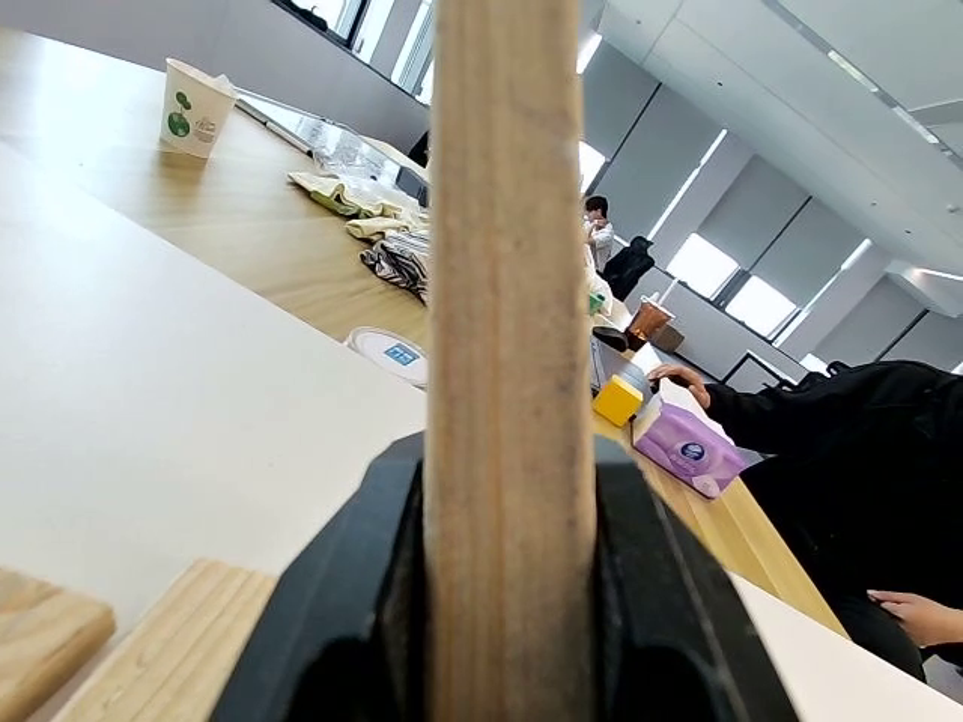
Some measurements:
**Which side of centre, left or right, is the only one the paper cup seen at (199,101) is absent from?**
right

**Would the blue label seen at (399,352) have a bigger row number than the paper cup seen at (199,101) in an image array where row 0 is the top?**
yes

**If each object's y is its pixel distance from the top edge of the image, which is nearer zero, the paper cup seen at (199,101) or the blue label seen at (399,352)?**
the paper cup

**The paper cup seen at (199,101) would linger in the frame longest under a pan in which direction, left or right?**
left

